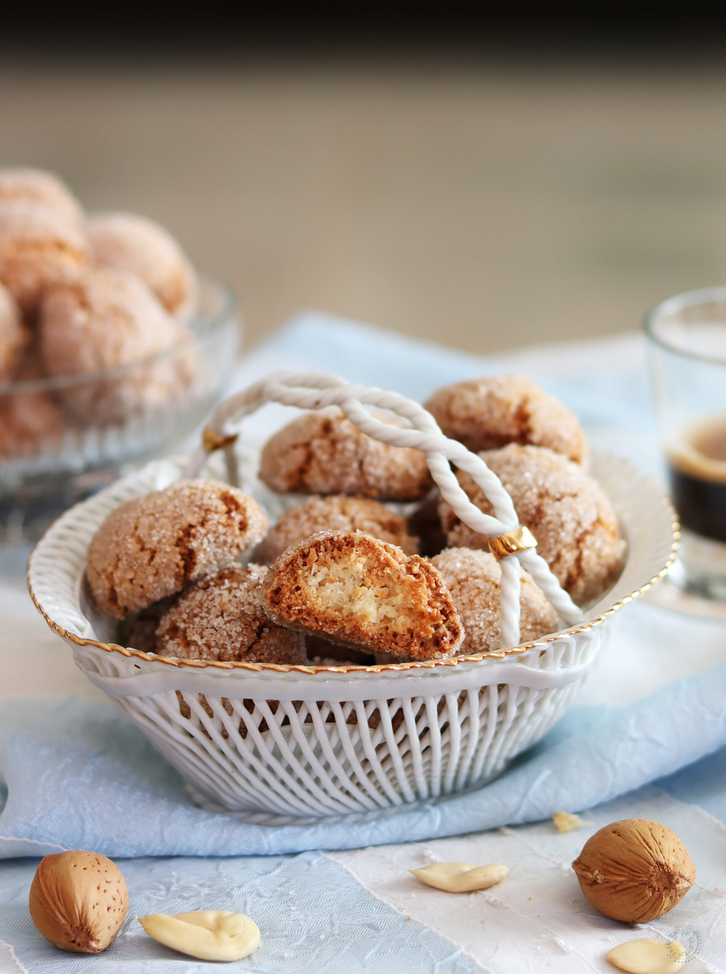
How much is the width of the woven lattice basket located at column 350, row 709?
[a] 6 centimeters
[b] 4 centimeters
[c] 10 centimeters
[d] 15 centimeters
d
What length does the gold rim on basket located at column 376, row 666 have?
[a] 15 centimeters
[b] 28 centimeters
a
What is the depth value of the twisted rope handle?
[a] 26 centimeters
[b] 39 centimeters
b
